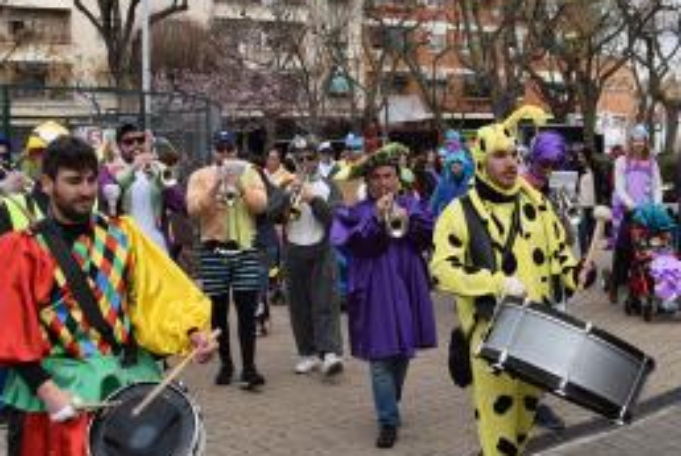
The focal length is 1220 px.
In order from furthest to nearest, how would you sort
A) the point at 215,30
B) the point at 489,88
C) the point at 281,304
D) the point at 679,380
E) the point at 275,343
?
the point at 215,30
the point at 489,88
the point at 281,304
the point at 275,343
the point at 679,380

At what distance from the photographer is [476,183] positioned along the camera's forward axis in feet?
18.4

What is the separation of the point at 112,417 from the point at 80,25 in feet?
210

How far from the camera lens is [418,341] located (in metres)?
7.35

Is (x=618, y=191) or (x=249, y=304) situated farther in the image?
(x=618, y=191)

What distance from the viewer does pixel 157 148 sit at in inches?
435

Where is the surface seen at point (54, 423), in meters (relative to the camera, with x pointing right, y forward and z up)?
(-0.93, 4.23, -0.64)

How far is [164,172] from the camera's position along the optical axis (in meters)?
10.3

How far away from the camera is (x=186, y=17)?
54.4 m

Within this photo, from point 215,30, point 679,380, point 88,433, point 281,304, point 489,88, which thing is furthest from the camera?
point 215,30

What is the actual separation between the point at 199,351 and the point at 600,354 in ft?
5.29

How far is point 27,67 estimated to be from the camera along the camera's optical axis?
54.0 metres

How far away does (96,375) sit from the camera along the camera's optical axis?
431 cm

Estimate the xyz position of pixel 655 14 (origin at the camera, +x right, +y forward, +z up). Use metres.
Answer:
(8.99, 34.06, 6.13)

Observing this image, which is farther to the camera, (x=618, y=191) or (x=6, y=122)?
(x=6, y=122)

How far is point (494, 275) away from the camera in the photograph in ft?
17.5

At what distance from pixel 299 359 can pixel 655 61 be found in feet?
97.2

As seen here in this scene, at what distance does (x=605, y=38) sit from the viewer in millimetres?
33209

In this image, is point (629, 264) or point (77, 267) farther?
point (629, 264)

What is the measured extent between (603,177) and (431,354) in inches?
407

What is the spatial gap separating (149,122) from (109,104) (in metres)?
0.80

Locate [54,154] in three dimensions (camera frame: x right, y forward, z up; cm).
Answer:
(-97, 437, 26)

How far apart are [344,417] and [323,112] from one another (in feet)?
130
